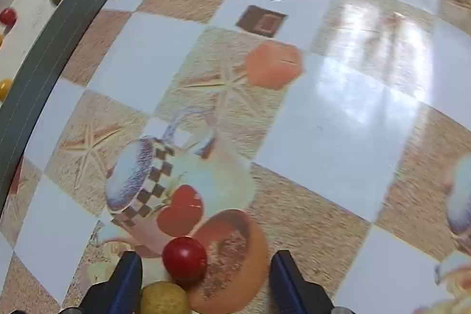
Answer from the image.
Input: So how far away from us is the small red tomato at column 184, row 255 in this picture, in cm? Leave out the unit.
Output: 12.4
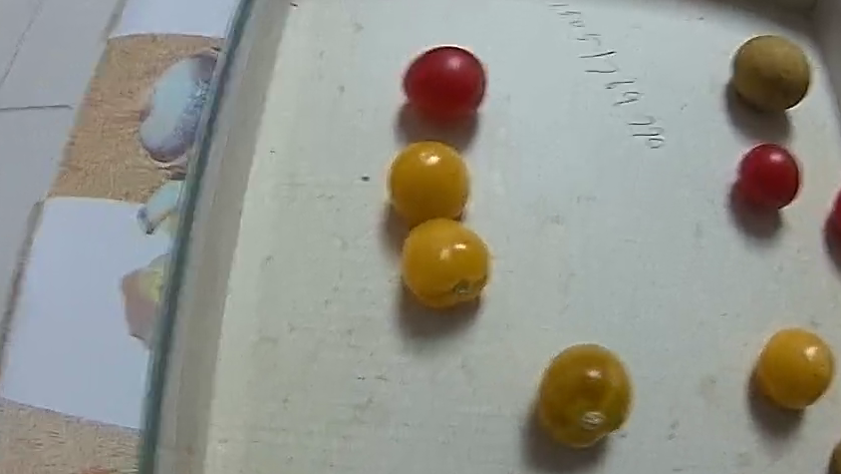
Input: So how far away from us is the yellow tomato at column 583, row 398 in this picture, in cm? Leave out the unit.
Output: 13.5
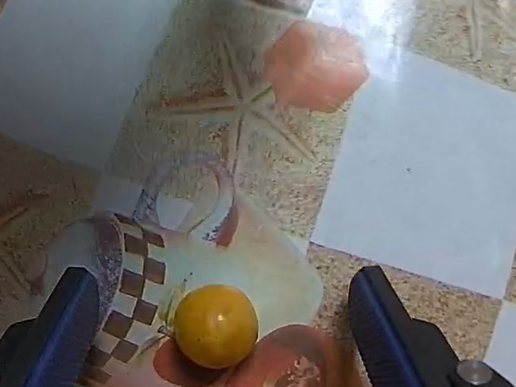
Input: So how far away from us is the yellow tomato at column 214, row 323 in this picture, in cm? Leave out the unit.
Output: 11.4
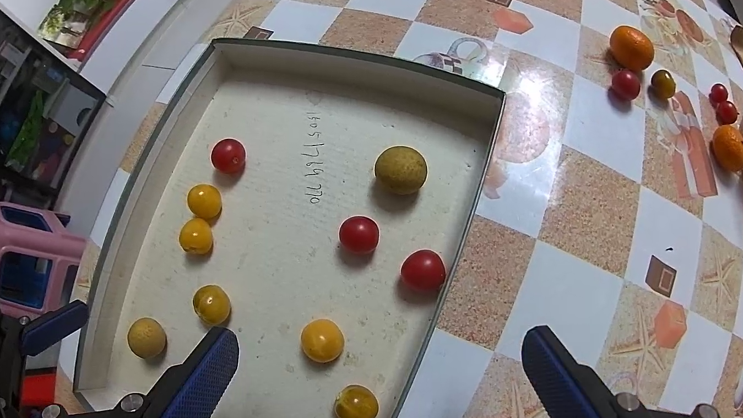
Input: So how far away from us is the small red tomato at column 358, row 233 in this picture, in cm? Leave out the unit.
Output: 16.8
